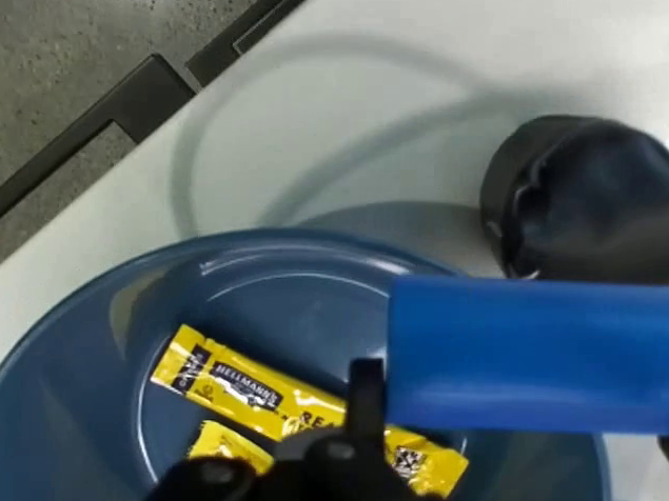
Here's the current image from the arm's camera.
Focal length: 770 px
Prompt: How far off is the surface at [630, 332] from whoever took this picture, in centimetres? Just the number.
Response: 14.6

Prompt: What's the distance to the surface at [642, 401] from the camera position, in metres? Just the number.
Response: 0.143

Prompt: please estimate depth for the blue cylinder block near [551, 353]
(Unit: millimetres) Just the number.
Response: 145

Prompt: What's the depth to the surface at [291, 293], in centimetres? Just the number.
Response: 24.9

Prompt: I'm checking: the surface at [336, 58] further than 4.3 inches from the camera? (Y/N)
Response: Y

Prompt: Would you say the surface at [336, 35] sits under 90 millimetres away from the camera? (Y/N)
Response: N

